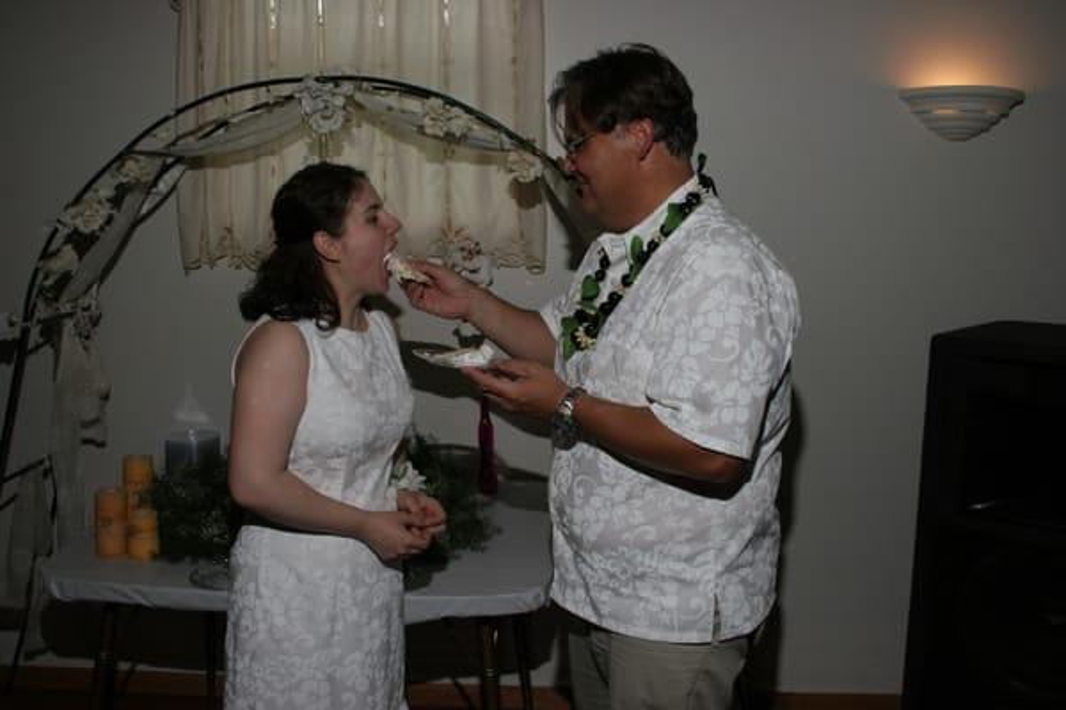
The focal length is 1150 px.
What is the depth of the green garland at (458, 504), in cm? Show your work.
Opposite edges: (419, 433), (416, 588)
Actual size: about 40.0 cm
Size in pixels = sqrt((419 - 416)^2 + (588 - 433)^2) = 155 px
Depth = focal length * actual size / size in pixels = 1150 * 40.0 / 155 = 296.8 cm
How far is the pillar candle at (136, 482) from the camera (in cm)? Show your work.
Opposite edges: (136, 454), (136, 509)
Actual size: about 14.9 cm
Size in pixels = 509 - 454 = 55 px
Depth = focal length * actual size / size in pixels = 1150 * 14.9 / 55 = 311.5 cm
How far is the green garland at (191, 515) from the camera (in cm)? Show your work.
Opposite edges: (212, 457), (212, 561)
Actual size: about 26.3 cm
Size in pixels = 561 - 457 = 104 px
Depth = focal length * actual size / size in pixels = 1150 * 26.3 / 104 = 290.8 cm
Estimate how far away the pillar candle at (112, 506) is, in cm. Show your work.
Opposite edges: (110, 487), (110, 523)
Actual size: about 9.2 cm
Size in pixels = 523 - 487 = 36 px
Depth = focal length * actual size / size in pixels = 1150 * 9.2 / 36 = 293.9 cm
